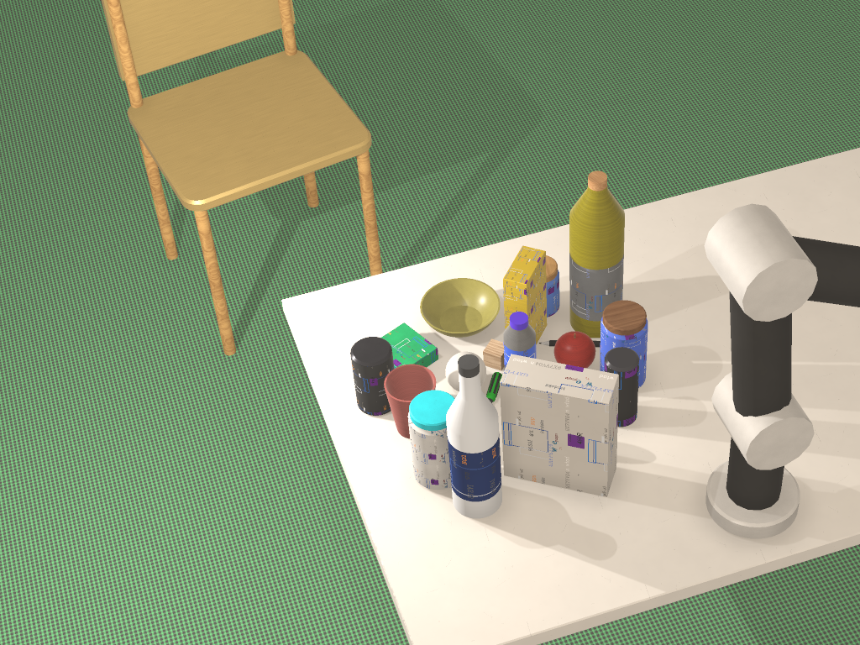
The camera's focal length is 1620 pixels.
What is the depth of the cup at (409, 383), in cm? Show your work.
Physical size ≈ 9.2 cm
Opposite edges: (393, 416), (419, 365)
Size in pixels = √((419 − 393)² + (416 − 365)²) = 57 px
Depth = focal length × physical size / size in pixels = 1620 × 9.2 / 57 = 261.5 cm
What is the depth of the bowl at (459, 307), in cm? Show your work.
Physical size ≈ 13.4 cm
Opposite edges: (420, 307), (499, 307)
Size in pixels = 499 − 420 = 79 px
Depth = focal length × physical size / size in pixels = 1620 × 13.4 / 79 = 274.8 cm
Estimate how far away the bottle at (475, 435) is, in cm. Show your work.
Physical size ≈ 7.4 cm
Opposite edges: (448, 437), (499, 435)
Size in pixels = √((499 − 448)² + (437 − 435)²) = 51 px
Depth = focal length × physical size / size in pixels = 1620 × 7.4 / 51 = 235.1 cm
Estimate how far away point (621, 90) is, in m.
4.345
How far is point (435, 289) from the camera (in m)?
2.771
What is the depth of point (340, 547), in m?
3.300
